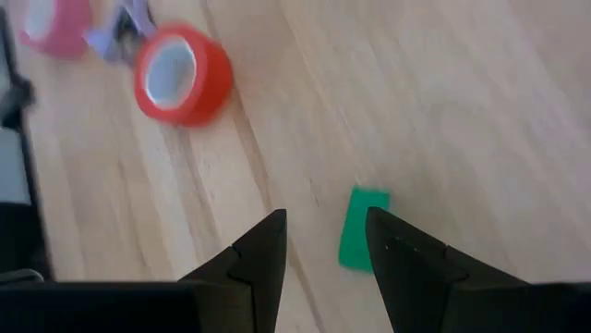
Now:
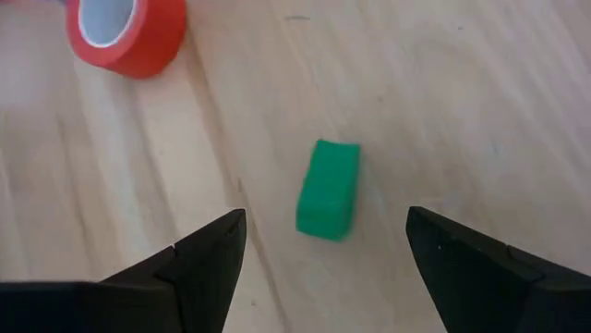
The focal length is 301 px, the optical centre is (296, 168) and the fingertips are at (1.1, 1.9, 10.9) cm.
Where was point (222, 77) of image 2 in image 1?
[264, 127]
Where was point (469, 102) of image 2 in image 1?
[483, 154]
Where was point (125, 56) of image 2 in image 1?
[185, 118]
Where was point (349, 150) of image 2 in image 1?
[381, 197]
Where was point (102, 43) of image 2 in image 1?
[166, 106]
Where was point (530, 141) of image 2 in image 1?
[536, 188]
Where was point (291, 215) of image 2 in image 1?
[331, 250]
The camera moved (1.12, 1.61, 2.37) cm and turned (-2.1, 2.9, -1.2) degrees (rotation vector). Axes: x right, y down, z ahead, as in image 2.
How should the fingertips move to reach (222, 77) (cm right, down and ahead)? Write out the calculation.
Match in image 1: (264, 127)
Lens distortion: small
With the camera's turn undone = (264, 127) rotated by (2.1, -2.9, 1.2) degrees = (249, 115)
Parallax in y = 115 − 77 = 38 px
Pixels from centre = 115 − 168 = -53 px
Depth = (focal length × move down − pixels from centre × move ahead) ÷ parallax = (301 × 1.61 − (-53) × 2.37) ÷ 38 = (484.61 − (-125.61)) ÷ 38 = 610.22 ÷ 38 = 16.1 cm
Right of the camera = (x − centre x) × depth ÷ focal length = (222 − 296) × 16.1 ÷ 301 = -4.0 cm
Down from the camera = (y − centre y) × depth ÷ focal length = (77 − 168) × 16.1 ÷ 301 = -4.9 cm
From the fingertips = (right, down, depth) − fingertips = (-4.0, -4.9, 16.1) − (1.1, 1.9, 10.9) = (-5.1, -6.8, 5.2) cm
Between the fingers? no
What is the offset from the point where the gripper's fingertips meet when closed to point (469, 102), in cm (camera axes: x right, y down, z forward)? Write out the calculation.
Match in image 1: (483, 154)
Lens distortion: small
With the camera's turn undone = (483, 154) rotated by (2.1, -2.9, 1.2) degrees = (463, 147)
Parallax in y = 147 − 102 = 45 px
Pixels from centre = 147 − 168 = -21 px
Depth = (focal length × move down − pixels from centre × move ahead) ÷ parallax = (301 × 1.61 − (-21) × 2.37) ÷ 45 = (484.61 − (-49.77)) ÷ 45 = 534.38 ÷ 45 = 11.9 cm
Right of the camera = (x − centre x) × depth ÷ focal length = (469 − 296) × 11.9 ÷ 301 = 6.8 cm
Down from the camera = (y − centre y) × depth ÷ focal length = (102 − 168) × 11.9 ÷ 301 = -2.6 cm
From the fingertips = (right, down, depth) − fingertips = (6.8, -2.6, 11.9) − (1.1, 1.9, 10.9) = (5.7, -4.5, 1.0) cm
Between the fingers? no
